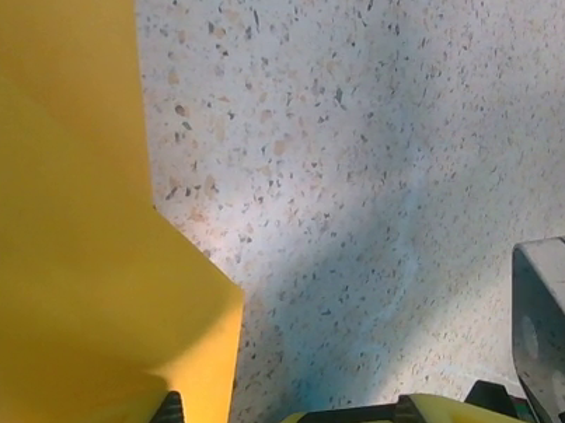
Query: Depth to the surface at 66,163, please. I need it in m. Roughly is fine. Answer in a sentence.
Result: The estimated depth of the surface at 66,163 from the camera is 0.09 m.
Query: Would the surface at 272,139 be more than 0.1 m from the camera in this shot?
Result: Yep.
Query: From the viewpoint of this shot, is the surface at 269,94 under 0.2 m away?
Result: Yep.
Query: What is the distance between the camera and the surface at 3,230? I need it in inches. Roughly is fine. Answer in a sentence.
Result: The estimated depth of the surface at 3,230 from the camera is 3 in.
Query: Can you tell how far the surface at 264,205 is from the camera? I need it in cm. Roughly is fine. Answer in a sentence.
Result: The surface at 264,205 has a depth from the camera of 14 cm.
